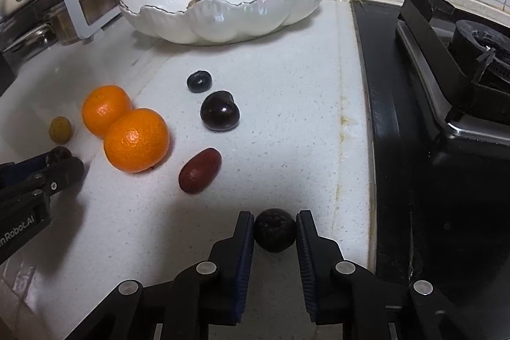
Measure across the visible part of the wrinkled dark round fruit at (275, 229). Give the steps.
Real size ~ 2.1 cm
Opposite edges: (275, 208), (275, 252)
Size in the image = 252 - 208 = 44 px
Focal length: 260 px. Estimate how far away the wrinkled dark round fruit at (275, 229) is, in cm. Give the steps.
Distance from the camera = focal length * real size / size in the image = 260 * 2.1 / 44 = 12.4 cm
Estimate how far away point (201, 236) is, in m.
0.14
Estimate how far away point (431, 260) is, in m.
0.11
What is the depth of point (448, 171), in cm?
14.7
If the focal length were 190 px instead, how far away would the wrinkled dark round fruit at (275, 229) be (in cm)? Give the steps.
Distance from the camera = focal length * real size / size in the image = 190 * 2.1 / 44 = 9.1 cm
